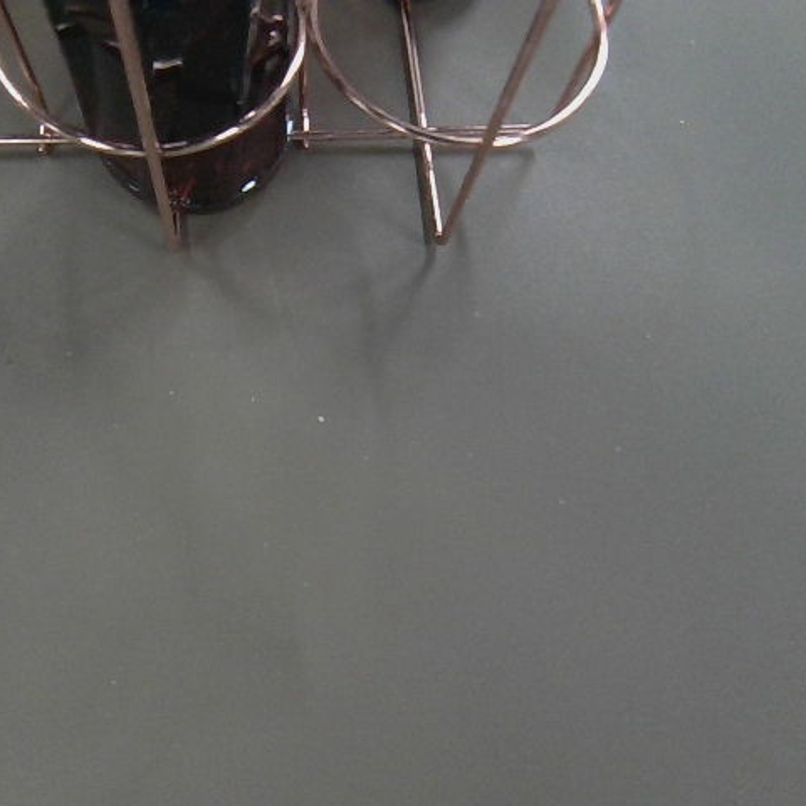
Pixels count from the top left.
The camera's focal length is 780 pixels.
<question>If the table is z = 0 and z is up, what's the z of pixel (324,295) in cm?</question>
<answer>0.0</answer>
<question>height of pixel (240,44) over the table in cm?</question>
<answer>8.0</answer>
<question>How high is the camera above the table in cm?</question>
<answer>24.2</answer>
